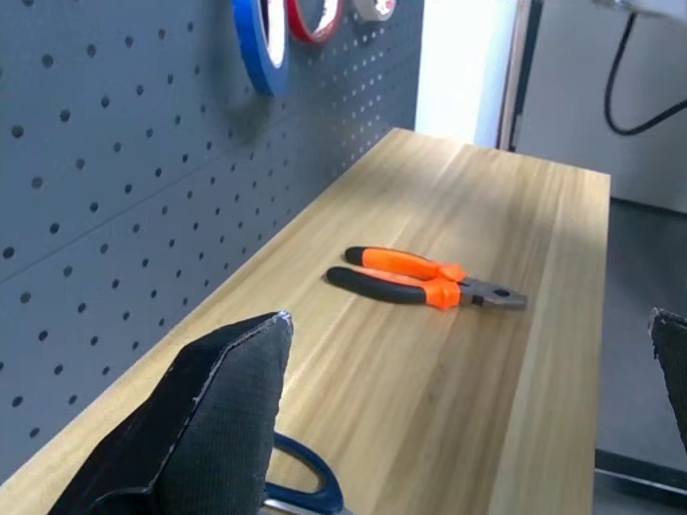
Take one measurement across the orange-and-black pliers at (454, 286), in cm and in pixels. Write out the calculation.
Actual size ≈ 15.3 cm
Edge pixels: (337, 266), (525, 298)
Size in the image = √((525 − 337)² + (298 − 266)²) = 191 px
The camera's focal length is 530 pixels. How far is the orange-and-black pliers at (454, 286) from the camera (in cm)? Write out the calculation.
Distance from the camera = focal length × actual size ÷ size in the image = 530 × 15.3 ÷ 191 = 42.5 cm
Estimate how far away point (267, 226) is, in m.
0.46
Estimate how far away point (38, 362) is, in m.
0.26
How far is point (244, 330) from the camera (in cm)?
8.5
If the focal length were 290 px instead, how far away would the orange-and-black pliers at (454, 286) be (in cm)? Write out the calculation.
Distance from the camera = focal length × actual size ÷ size in the image = 290 × 15.3 ÷ 191 = 23.2 cm
